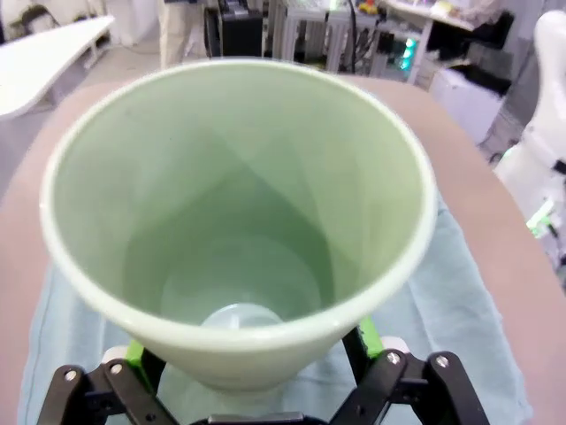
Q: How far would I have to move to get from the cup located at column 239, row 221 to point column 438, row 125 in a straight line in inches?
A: 15.3
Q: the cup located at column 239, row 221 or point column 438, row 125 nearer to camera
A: cup located at column 239, row 221
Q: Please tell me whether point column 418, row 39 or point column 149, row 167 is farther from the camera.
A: point column 418, row 39
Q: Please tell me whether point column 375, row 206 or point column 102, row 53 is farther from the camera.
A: point column 102, row 53
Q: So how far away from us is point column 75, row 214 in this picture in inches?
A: 3.1
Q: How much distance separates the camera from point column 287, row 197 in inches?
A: 5.4
